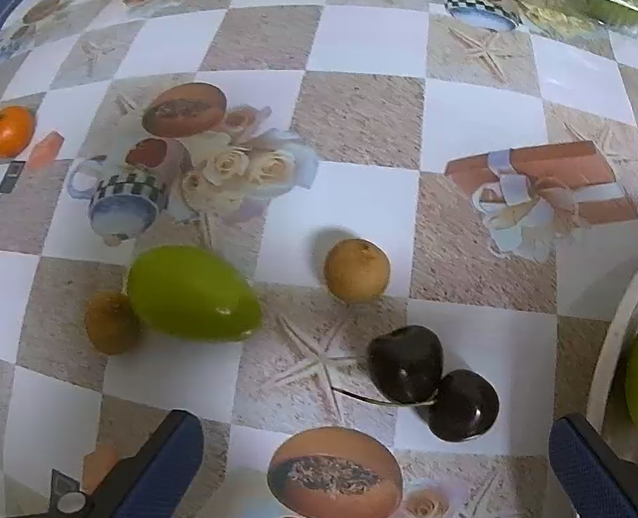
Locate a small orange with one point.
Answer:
(10,130)

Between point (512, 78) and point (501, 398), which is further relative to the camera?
point (512, 78)

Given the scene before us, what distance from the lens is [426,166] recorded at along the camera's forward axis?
0.19 metres

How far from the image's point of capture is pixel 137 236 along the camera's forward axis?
196mm

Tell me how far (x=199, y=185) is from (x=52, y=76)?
19.5 cm

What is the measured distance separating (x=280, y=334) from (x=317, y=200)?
0.205ft

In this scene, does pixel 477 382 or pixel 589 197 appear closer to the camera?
pixel 477 382

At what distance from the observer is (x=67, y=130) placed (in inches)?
9.08

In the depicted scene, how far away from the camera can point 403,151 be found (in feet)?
0.64

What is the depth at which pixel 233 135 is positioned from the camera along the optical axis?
21.0 cm

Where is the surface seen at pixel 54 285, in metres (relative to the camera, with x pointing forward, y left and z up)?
(0.193, 0.144, -0.011)

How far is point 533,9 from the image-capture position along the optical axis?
22.9 cm

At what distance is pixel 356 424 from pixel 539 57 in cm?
23.3

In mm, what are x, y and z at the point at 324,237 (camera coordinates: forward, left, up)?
(184, -2, 9)

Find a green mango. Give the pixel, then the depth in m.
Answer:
(192,294), 0.149 m

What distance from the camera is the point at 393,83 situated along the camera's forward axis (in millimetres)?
210

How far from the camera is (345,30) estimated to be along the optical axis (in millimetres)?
229

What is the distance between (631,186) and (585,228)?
0.05 meters

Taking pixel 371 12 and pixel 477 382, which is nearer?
pixel 477 382
